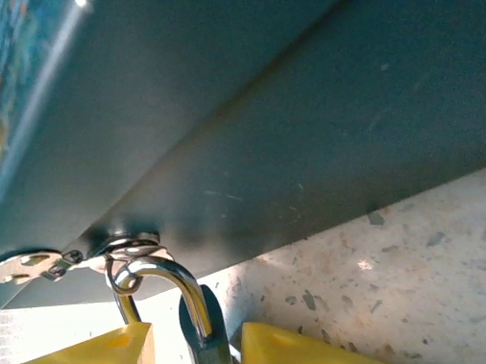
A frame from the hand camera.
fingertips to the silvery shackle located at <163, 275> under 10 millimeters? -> nope
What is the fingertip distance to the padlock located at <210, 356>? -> 5 millimeters
